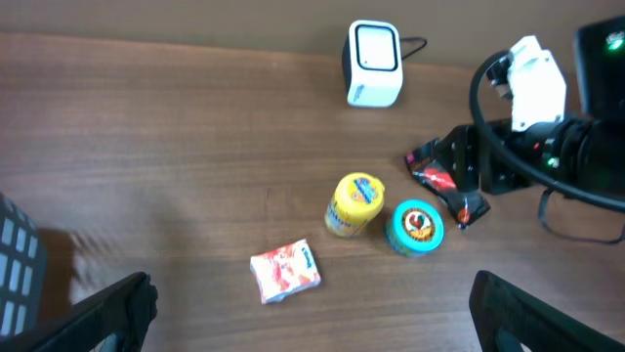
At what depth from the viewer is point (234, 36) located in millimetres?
568

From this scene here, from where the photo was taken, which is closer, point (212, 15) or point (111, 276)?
point (111, 276)

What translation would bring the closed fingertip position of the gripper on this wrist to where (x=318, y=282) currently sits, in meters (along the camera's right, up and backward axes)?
(0.008, -0.091, -0.280)

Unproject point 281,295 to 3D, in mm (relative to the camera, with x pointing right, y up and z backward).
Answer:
(-36, -136, -361)

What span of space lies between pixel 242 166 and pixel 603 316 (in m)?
0.552

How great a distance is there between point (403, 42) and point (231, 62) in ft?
1.079

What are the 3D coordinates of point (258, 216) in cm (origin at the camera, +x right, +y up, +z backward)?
(-7.4, -5.4, -42.7)

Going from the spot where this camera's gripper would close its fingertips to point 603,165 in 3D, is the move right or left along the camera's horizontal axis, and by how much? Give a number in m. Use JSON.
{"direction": "right", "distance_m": 0.199}

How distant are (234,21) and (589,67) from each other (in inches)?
19.81

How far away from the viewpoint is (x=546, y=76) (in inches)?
10.94

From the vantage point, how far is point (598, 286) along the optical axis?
0.463 meters

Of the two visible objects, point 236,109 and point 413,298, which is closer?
point 413,298

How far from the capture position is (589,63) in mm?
200

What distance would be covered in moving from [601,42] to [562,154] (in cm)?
8.1

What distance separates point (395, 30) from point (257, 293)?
0.464 m

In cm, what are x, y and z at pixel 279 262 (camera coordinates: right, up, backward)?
(-3.9, -10.0, -37.1)

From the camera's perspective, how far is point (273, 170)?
18.31 inches

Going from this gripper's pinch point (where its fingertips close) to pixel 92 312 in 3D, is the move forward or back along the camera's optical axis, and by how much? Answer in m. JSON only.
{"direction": "back", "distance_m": 0.025}

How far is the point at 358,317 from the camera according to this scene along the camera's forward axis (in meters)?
0.387

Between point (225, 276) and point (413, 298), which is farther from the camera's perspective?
point (413, 298)

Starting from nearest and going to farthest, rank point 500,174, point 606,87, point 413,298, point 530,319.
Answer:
point 530,319 → point 606,87 → point 500,174 → point 413,298

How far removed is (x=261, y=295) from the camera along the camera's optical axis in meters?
0.362

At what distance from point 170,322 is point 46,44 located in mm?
490

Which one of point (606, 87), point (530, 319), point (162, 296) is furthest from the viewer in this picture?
point (162, 296)

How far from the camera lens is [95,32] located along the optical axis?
1.753 feet

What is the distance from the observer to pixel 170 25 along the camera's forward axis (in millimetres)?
538

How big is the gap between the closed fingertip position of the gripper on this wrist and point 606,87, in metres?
0.229
